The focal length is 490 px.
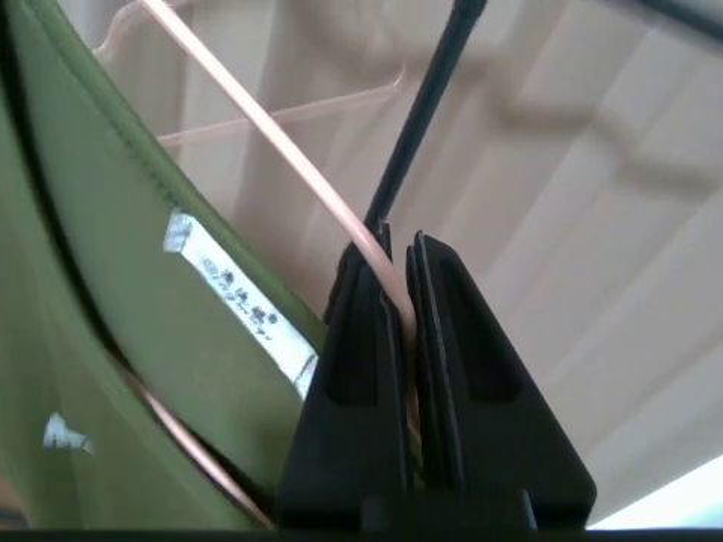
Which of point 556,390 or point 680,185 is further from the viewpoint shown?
point 556,390

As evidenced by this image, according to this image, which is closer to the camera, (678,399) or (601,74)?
(601,74)

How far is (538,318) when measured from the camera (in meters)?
0.753

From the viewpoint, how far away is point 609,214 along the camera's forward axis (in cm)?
63.8

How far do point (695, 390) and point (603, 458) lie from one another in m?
0.233

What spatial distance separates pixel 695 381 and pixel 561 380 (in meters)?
0.199

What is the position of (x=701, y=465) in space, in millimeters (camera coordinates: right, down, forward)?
(622, 357, 870)

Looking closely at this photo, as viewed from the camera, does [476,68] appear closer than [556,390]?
Yes

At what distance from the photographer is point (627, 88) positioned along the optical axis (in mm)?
549

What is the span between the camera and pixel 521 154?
618mm

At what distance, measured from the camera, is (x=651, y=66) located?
0.530 m

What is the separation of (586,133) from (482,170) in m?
0.132

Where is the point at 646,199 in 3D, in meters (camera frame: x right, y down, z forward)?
(0.367, -0.092, 0.615)

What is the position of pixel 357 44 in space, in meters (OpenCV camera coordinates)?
(-0.003, -0.253, 0.540)

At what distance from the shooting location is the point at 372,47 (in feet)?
1.771

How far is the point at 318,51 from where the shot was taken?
1.809 feet

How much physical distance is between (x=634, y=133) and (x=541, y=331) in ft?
1.073

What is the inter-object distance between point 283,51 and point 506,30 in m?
0.248

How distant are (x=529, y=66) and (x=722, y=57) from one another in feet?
0.668

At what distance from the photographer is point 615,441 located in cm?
87.3

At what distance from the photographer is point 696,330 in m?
0.692
